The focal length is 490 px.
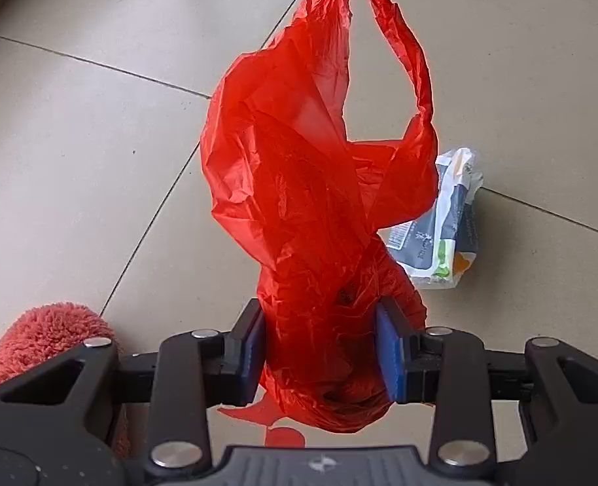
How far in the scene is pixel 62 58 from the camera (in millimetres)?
521

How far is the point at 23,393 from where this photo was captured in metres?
0.08

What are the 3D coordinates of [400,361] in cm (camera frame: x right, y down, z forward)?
(2.1, 2.5, 10.0)

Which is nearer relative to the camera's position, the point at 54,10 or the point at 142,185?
the point at 142,185

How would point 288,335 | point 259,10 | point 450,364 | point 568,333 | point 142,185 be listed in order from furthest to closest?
point 259,10 > point 142,185 > point 568,333 > point 288,335 > point 450,364

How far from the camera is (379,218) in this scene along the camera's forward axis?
0.13 meters

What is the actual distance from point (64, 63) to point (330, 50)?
0.52 meters

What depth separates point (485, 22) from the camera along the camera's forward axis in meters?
0.48

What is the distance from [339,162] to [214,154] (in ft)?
0.10

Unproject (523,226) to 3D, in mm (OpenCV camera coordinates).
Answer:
(194, -11, 393)

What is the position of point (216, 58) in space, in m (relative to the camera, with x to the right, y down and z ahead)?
(-0.091, -0.195, 0.492)

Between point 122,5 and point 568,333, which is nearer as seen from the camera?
point 568,333

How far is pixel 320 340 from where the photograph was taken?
126mm

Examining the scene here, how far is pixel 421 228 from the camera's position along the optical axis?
1.223 ft

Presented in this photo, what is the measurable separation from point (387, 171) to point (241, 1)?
19.01 inches

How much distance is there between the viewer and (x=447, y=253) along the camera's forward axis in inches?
13.16

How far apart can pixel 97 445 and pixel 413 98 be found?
0.45 m

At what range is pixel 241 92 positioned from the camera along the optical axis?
0.378ft

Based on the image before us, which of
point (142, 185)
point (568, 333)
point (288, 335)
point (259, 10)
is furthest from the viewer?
point (259, 10)

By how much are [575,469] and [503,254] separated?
14.12 inches

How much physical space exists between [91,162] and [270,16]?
0.835ft

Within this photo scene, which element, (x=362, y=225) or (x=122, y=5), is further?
(x=122, y=5)

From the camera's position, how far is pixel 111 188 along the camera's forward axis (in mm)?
445
